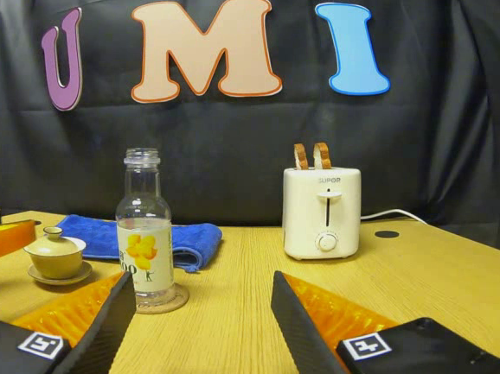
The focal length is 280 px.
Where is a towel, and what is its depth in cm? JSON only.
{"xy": [195, 238], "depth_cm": 46.6}
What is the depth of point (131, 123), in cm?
67.6
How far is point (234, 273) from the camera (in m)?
0.39
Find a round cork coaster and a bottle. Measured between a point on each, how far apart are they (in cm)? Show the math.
Round cork coaster: pixel (180, 299), depth ≈ 29.9 cm
Bottle: pixel (142, 208), depth ≈ 27.8 cm
Offset across the image ≈ 14.2 cm
Depth offset = 29.9 - 27.8 = 2.1 cm
Straight-line distance = √(offset across the image² + depth offset²) = √(14.2² + 2.1²) = 14.4 cm
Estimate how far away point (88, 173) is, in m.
0.71
